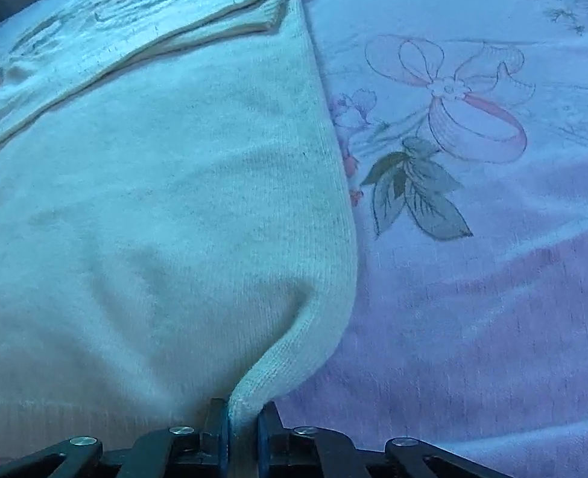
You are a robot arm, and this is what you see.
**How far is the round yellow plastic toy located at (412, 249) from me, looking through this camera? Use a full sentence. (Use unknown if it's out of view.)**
unknown

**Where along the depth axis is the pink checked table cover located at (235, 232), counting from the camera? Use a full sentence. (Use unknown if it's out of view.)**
unknown

